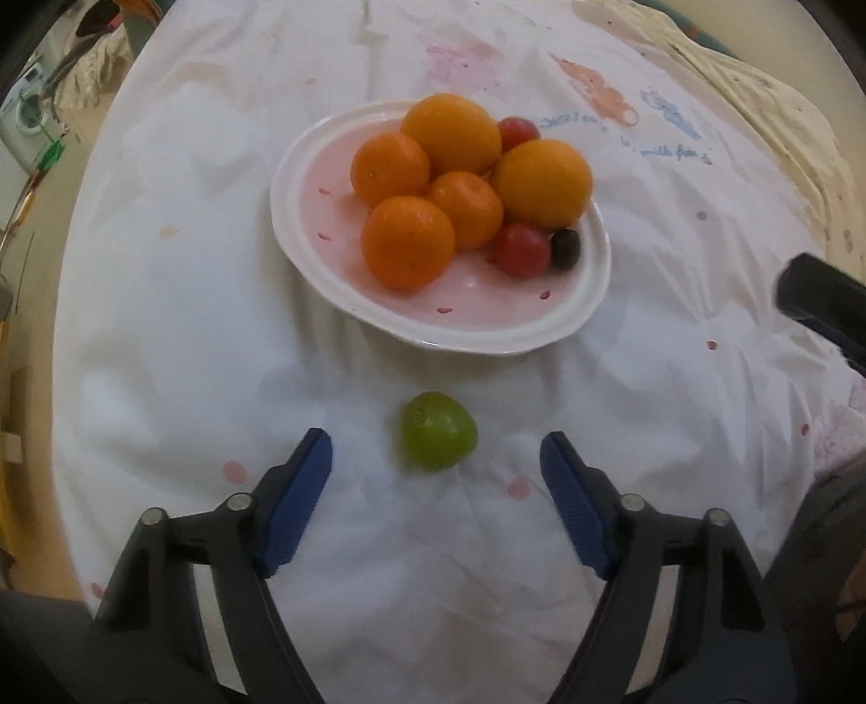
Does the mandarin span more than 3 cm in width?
Yes.
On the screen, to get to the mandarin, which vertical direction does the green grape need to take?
up
